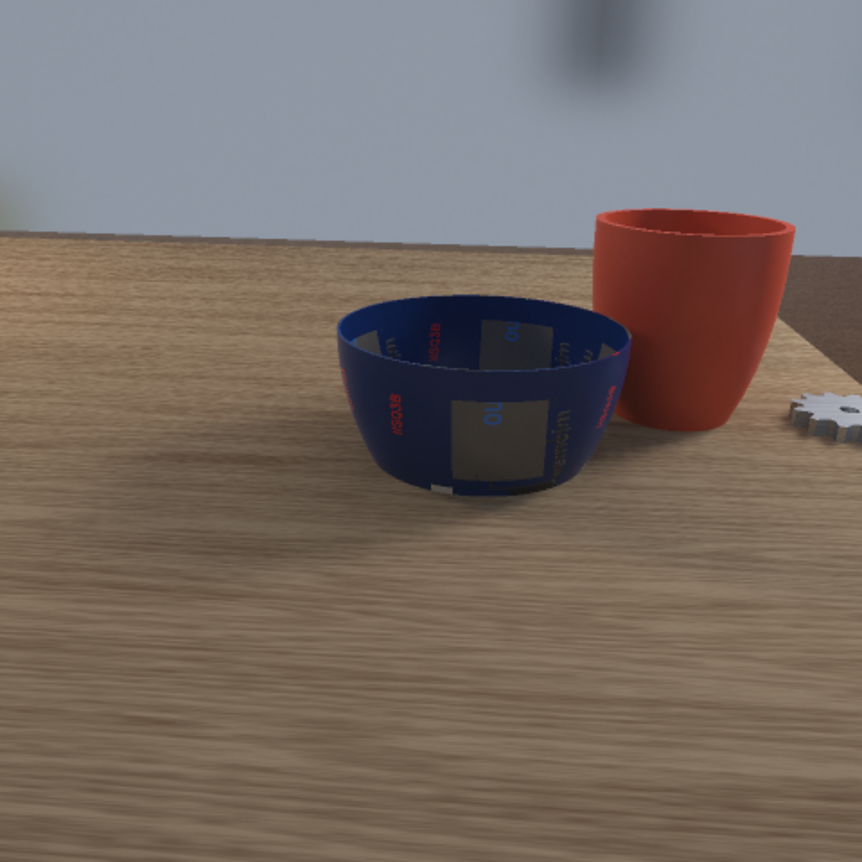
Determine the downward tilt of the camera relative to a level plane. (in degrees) 22°
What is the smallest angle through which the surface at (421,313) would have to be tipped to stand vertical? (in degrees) 4°
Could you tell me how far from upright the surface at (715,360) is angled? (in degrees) 11°
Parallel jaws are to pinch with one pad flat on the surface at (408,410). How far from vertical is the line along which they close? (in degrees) 80°
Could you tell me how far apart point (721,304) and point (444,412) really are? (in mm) 134 millimeters
